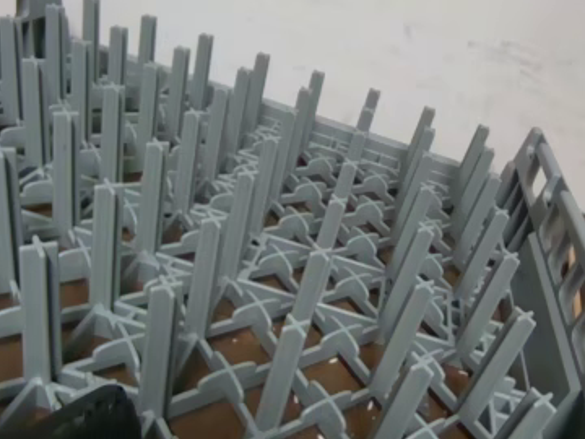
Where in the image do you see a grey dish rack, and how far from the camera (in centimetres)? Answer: (251, 309), 31.8cm
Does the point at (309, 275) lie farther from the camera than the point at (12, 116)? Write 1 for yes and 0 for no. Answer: 0
